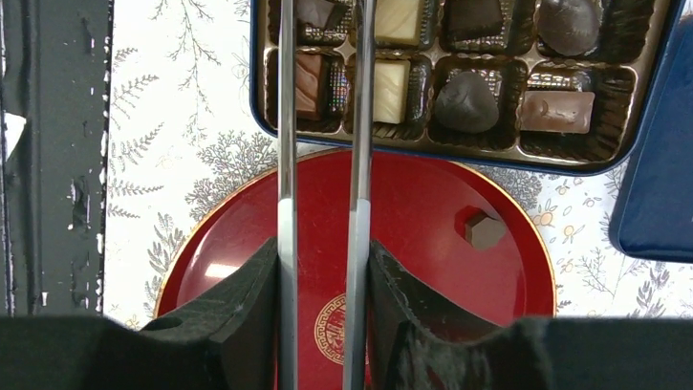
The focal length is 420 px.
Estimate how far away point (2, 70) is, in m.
0.25
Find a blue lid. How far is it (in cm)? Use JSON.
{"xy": [669, 218], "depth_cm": 33.4}
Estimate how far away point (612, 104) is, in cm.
18.9
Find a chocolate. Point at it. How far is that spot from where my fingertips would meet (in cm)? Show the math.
Where the fingertips would meet: pixel (323, 246), depth ≈ 14.9 cm
Chocolate: pixel (466, 109), depth ≈ 21.3 cm
Ahead = object depth − fingertip depth = 21.3 − 14.9 = 6.4 cm
Right of the fingertips ≈ 7.3 cm
Down from the fingertips ≈ -6.2 cm
Straight-line distance = √(ahead² + right² + down²) = √(6.4² + 7.3² + (-6.2)²) = 11.5 cm
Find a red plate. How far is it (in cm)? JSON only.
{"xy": [430, 192], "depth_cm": 30.1}
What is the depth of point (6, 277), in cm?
28.4
